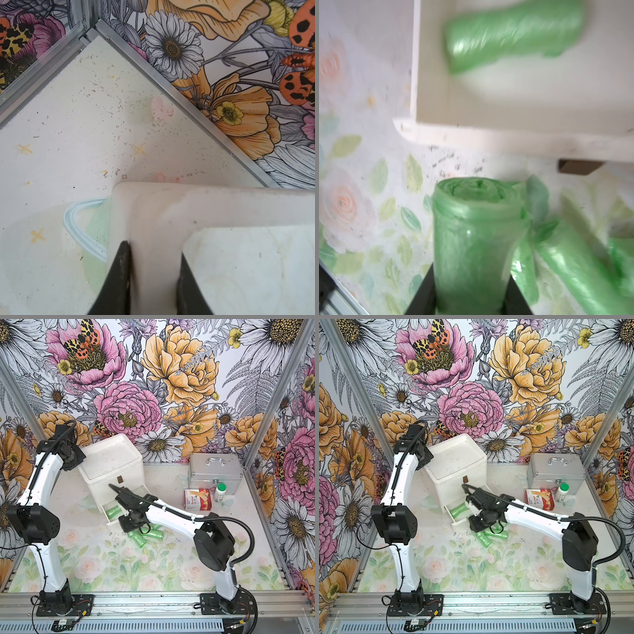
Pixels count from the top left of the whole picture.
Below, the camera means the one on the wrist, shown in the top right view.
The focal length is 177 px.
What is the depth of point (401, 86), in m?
0.210
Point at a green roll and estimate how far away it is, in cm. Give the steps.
Position in the image: (513, 33)
Edges: (443, 45), (584, 20)
Size in the image = sqrt((584 - 443)**2 + (45 - 20)**2) = 143 px
True size ~ 10.8 cm
Distance from the camera = focal length * true size / size in the image = 177 * 10.8 / 143 = 13.4 cm
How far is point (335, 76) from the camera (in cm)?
23.4
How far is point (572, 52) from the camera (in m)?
0.158
